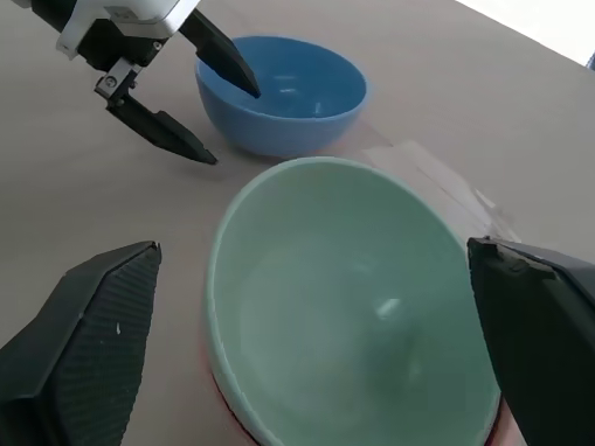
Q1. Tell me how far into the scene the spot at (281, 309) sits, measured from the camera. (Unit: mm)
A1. 205 mm

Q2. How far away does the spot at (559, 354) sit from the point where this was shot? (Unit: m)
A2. 0.072 m

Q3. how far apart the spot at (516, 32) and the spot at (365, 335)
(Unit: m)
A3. 0.705 m

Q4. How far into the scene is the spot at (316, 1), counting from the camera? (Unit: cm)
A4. 63.5 cm

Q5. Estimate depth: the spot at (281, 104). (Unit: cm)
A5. 38.6 cm

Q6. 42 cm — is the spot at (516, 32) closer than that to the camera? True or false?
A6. false

